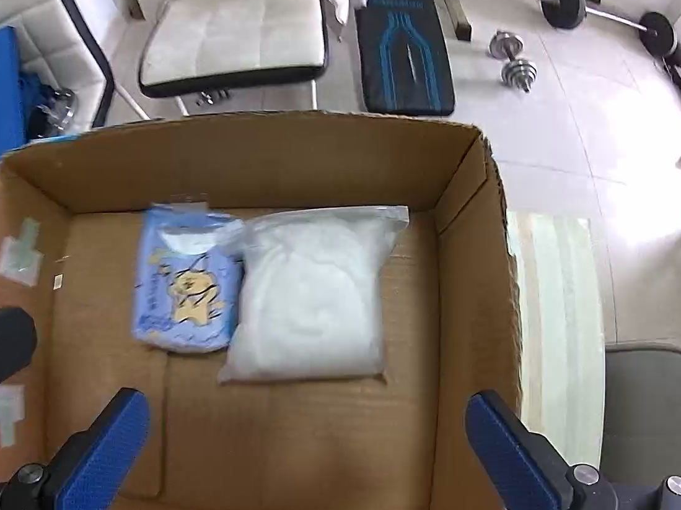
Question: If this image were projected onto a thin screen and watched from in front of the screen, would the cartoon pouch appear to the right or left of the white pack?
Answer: Left

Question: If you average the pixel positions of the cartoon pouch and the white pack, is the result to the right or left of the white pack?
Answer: Left

